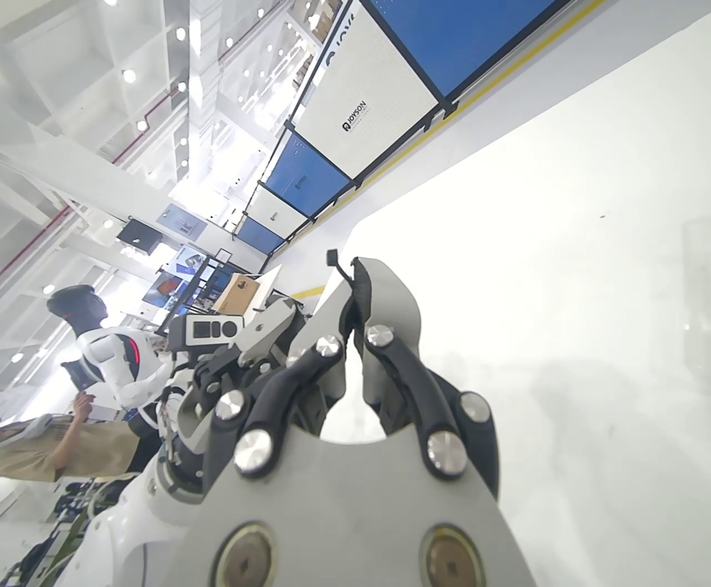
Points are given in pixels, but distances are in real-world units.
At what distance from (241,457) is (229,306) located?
1.771 meters

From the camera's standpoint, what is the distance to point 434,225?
42.7cm

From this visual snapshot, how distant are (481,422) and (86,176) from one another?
616.3 cm

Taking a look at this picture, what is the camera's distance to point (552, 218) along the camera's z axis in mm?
266

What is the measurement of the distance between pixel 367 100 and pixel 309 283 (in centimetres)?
181.9

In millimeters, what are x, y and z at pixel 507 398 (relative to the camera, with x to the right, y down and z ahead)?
(128, 103, 217)

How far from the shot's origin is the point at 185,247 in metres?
4.573

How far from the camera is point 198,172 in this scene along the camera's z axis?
510.7 centimetres

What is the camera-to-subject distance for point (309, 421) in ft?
0.260

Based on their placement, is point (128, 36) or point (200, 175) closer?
point (128, 36)

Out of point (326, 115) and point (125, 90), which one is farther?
point (125, 90)

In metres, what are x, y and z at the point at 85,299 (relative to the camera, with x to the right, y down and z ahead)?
(-1.496, 0.107, 1.330)

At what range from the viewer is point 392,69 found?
2.009 m

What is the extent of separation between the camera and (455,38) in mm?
1746

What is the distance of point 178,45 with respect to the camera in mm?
4264

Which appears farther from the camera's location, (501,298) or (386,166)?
(386,166)

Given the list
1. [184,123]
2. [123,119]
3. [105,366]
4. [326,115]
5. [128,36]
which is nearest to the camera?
[105,366]

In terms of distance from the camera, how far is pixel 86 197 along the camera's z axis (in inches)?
156.50

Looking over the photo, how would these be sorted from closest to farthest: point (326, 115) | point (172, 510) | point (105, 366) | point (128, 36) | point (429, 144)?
point (172, 510) < point (105, 366) < point (429, 144) < point (326, 115) < point (128, 36)

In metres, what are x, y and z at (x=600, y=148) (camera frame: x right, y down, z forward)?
(0.249, -0.136, 0.261)

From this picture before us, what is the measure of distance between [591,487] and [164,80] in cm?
670.1

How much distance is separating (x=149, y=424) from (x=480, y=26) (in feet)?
10.584

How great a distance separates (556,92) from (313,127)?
2184 mm
